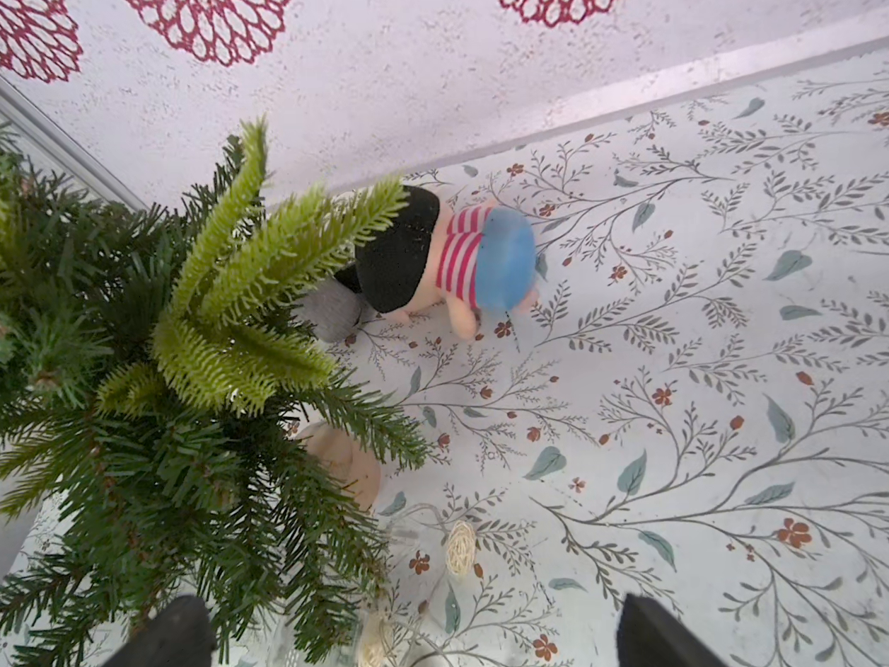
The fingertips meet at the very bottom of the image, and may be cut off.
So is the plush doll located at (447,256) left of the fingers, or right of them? Hmm, right.
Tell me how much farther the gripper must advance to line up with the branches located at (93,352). 108 mm or so.
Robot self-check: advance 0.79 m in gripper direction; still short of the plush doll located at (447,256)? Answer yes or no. No.
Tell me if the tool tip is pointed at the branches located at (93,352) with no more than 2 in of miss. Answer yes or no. No.
